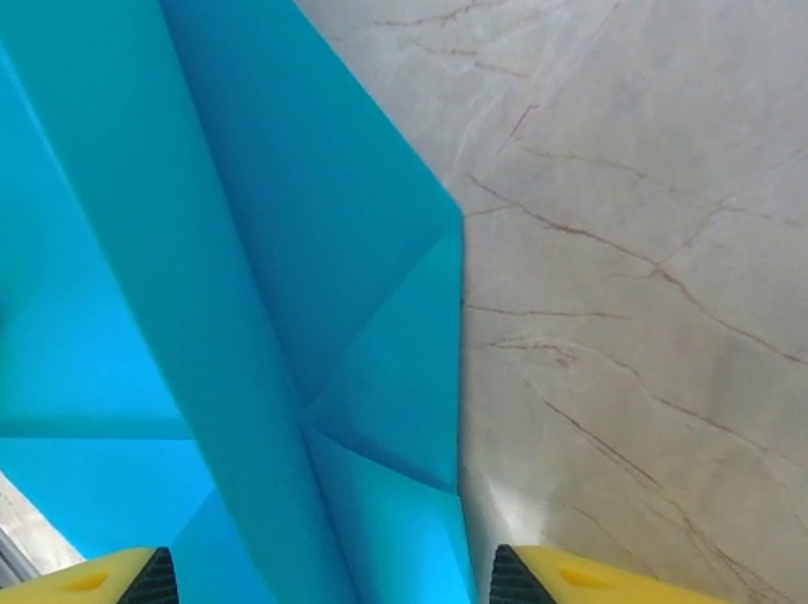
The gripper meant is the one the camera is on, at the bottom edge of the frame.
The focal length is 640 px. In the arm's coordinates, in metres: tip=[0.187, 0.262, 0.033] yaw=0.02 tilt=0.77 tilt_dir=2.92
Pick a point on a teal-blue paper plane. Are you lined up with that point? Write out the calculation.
Teal-blue paper plane: pixel (295, 332)
Where the gripper would land if lowered vertically: (424, 514)
Offset right in the picture ≈ -0.026 m
Offset up in the picture ≈ 0.029 m
Picture right, in the arm's axes = (cos(yaw), sin(yaw)) = (cos(0.02), sin(0.02)) = (1.000, 0.020)
Picture up, in the arm's axes = (-sin(yaw), cos(yaw)) = (-0.020, 1.000)
Move = offset right × picture right + offset up × picture up = -0.026 × (1.000, 0.020) + 0.029 × (-0.020, 1.000) = (-0.027, 0.028) m
New position = tip + move = (0.187, 0.262) + (-0.027, 0.028) = (0.160, 0.290) m
Distance to move = √((-0.027)² + 0.028²) = 0.039 m
Lined up (within 0.02 m)? 0.039 ≥ 0.02, so no
